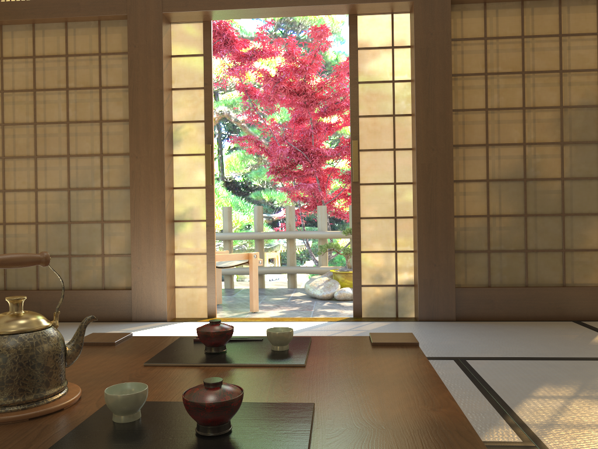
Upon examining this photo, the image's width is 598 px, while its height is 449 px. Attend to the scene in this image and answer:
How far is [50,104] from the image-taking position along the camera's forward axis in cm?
389

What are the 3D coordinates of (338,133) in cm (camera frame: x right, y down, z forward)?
(76, -177, 1004)

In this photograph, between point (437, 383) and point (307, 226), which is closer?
point (437, 383)

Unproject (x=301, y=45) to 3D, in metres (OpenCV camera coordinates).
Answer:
(0.04, -3.47, 10.03)

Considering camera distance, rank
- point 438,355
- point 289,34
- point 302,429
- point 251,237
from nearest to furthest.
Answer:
1. point 302,429
2. point 438,355
3. point 251,237
4. point 289,34

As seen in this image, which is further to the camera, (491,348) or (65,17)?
(65,17)

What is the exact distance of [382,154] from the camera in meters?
3.82

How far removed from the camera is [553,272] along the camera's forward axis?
362cm

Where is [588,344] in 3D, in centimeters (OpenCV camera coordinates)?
(159, 66, 285)

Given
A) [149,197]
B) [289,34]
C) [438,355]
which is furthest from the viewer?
[289,34]

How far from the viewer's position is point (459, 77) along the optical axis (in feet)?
12.0

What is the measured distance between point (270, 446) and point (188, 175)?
3313mm

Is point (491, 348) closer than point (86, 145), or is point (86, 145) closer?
point (491, 348)

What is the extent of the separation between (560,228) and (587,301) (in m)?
0.53

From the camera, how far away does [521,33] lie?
11.9 ft

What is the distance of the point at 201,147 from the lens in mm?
3916

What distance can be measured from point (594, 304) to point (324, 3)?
2801mm

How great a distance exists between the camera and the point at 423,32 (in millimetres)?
3591

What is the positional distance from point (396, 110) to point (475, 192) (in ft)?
2.68

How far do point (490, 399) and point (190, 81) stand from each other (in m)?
3.04

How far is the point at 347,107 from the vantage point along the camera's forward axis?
6876 mm

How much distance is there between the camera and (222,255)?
4524 mm

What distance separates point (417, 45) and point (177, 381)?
3.12 m
